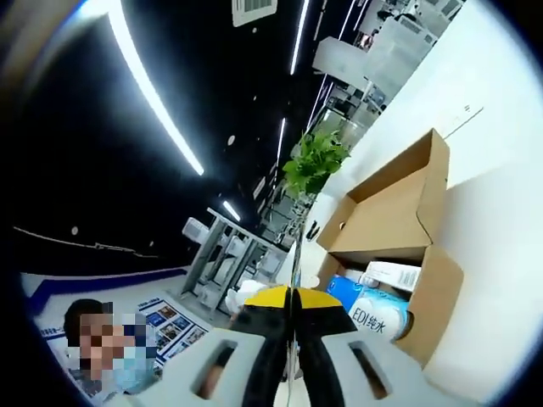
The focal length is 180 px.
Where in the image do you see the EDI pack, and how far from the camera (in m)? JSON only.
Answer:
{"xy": [377, 315], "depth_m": 0.165}

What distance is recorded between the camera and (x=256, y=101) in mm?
3044

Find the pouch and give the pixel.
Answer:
(295, 254)

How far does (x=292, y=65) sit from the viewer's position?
3123mm

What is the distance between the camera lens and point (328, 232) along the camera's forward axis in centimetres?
42.0

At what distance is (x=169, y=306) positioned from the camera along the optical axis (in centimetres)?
167.3

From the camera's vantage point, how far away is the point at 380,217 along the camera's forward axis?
0.866 feet

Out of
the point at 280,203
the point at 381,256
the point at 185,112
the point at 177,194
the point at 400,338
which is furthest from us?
the point at 280,203

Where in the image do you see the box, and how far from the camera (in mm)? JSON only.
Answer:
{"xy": [399, 220], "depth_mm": 200}

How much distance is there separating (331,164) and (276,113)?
3914 mm

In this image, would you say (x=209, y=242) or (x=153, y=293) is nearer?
(x=153, y=293)

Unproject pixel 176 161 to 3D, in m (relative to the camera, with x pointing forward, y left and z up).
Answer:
(2.241, 1.628, 0.682)

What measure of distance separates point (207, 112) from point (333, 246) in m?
2.620

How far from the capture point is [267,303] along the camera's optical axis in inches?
3.19

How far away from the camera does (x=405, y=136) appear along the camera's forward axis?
43.7cm

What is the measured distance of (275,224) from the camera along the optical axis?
5445 millimetres

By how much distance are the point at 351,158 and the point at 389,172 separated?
0.933m

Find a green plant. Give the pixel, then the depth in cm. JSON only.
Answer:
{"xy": [316, 161], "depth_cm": 75.2}

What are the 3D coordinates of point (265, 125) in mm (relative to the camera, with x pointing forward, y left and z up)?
(3943, 480, 1971)

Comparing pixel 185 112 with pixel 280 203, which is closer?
pixel 185 112

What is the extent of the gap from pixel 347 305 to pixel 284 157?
561.0cm
